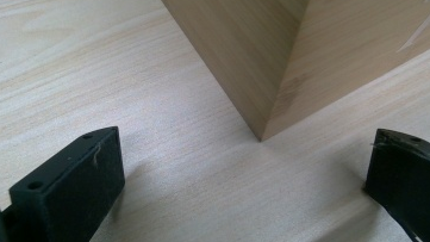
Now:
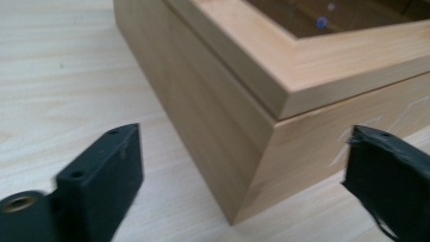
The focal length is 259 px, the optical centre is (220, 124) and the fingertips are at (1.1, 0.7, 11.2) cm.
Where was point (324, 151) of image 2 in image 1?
[401, 21]
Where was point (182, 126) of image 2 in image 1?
[187, 21]
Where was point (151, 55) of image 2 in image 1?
out of view
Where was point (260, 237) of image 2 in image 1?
[299, 153]
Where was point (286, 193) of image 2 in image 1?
[335, 94]
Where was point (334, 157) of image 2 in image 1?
[409, 36]
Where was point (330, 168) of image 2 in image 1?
[400, 54]
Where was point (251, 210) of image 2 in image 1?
[286, 119]
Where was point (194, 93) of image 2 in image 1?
out of view
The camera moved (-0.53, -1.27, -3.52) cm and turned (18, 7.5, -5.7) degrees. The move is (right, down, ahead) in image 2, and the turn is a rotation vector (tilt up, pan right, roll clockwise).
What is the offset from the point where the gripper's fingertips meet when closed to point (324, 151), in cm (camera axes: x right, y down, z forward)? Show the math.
Same point in image 1: (401, 21)
Lens distortion: small
Corrected for the turn = (401, 21) rotated by (-18, -7.5, 5.7) degrees = (350, 126)
Disparity in x = 350 − 324 = 26 px
Pixels from centre = 350 − 220 = 130 px
Depth = (focal length × move right − pixels from centre × move ahead) ÷ disparity = (259 × (-0.53) − 130 × (-3.52)) ÷ 26 = (-137.27 − (-457.6)) ÷ 26 = 320.33 ÷ 26 = 12.3 cm
Right of the camera = (x − centre x) × depth ÷ focal length = (324 − 220) × 12.3 ÷ 259 = 4.9 cm
Down from the camera = (y − centre y) × depth ÷ focal length = (151 − 124) × 12.3 ÷ 259 = 1.3 cm
From the fingertips = (right, down, depth) − fingertips = (4.9, 1.3, 12.3) − (1.1, 0.7, 11.2) = (3.8, 0.6, 1.1) cm
Would closing now pinch that exact spot? maybe
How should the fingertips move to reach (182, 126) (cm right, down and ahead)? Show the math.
Same point in image 1: (187, 21)
Lens distortion: small
Corrected for the turn = (187, 21) rotated by (-18, -7.5, 5.7) degrees = (161, 102)
Disparity in y = 102 − 126 = -24 px
Pixels from centre = 102 − 124 = -22 px
Depth = (focal length × move down − pixels from centre × move ahead) ÷ disparity = (259 × (-1.27) − (-22) × (-3.52)) ÷ (-24) = (-328.93 − 77.44) ÷ (-24) = -406.37 ÷ (-24) = 16.9 cm
Right of the camera = (x − centre x) × depth ÷ focal length = (182 − 220) × 16.9 ÷ 259 = -2.5 cm
Down from the camera = (y − centre y) × depth ÷ focal length = (126 − 124) × 16.9 ÷ 259 = 0.1 cm
From the fingertips = (right, down, depth) − fingertips = (-2.5, 0.1, 16.9) − (1.1, 0.7, 11.2) = (-3.6, -0.6, 5.7) cm
Would closing now pinch that exact spot? no
